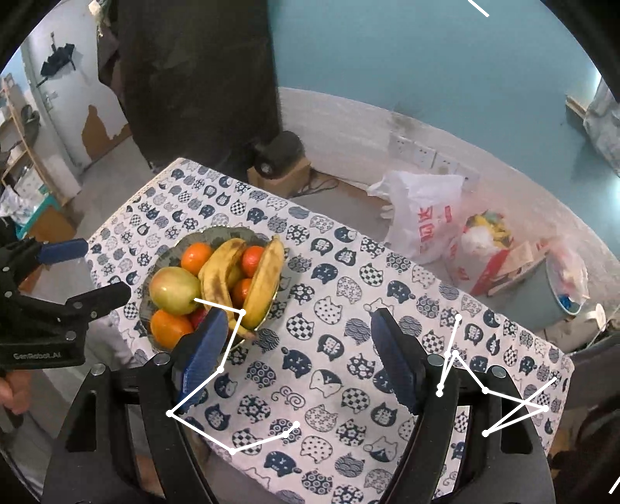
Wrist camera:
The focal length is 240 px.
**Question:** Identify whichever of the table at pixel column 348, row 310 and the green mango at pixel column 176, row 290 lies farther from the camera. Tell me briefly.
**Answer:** The table, by depth.

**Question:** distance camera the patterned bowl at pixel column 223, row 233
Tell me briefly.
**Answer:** Depth: 41.6 cm.

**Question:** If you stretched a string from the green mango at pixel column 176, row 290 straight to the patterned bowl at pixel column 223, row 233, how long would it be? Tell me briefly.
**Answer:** It comes to 17.0 cm.

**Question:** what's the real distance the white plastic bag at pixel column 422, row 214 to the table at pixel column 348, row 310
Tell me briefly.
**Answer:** Around 48.9 cm, point to point.

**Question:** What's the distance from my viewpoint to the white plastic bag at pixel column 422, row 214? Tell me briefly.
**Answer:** Around 66.3 cm.

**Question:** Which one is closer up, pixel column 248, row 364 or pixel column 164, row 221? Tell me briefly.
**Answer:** I'd say pixel column 248, row 364.

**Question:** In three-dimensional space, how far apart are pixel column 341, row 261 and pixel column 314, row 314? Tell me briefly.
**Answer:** Estimated: 9.5 cm.

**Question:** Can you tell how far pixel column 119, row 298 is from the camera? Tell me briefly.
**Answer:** I'd say 12.9 cm.

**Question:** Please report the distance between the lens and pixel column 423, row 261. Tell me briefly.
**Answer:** 76.6 cm or so.

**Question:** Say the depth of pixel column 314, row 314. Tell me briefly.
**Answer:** About 33.2 cm from the camera.

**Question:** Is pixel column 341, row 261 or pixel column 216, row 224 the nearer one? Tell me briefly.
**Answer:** Pixel column 341, row 261 is nearer the lens.

